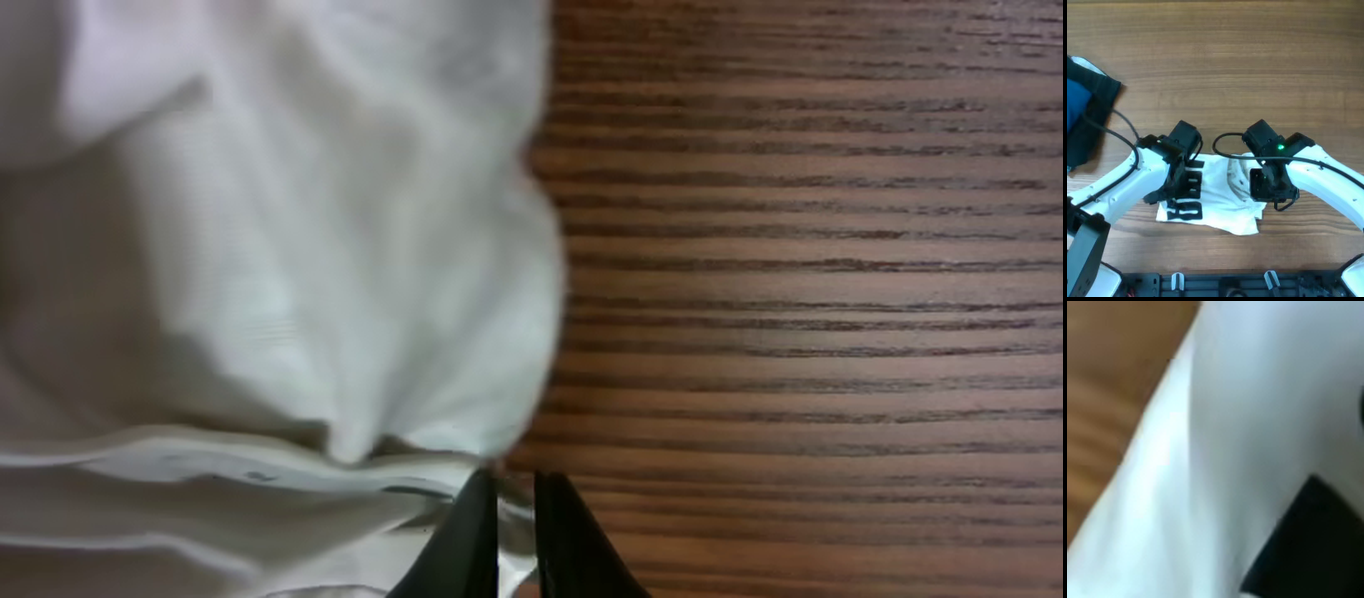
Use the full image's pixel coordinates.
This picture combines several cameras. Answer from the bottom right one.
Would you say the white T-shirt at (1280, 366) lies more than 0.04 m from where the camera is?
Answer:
yes
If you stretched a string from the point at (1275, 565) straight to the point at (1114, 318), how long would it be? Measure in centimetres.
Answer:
approx. 4.5 cm
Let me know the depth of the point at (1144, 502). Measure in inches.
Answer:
approx. 3.3 in
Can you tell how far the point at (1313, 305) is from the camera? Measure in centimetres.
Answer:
approx. 8.4 cm
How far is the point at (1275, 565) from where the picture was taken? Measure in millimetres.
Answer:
approx. 87 mm
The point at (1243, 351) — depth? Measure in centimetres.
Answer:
approx. 8.4 cm
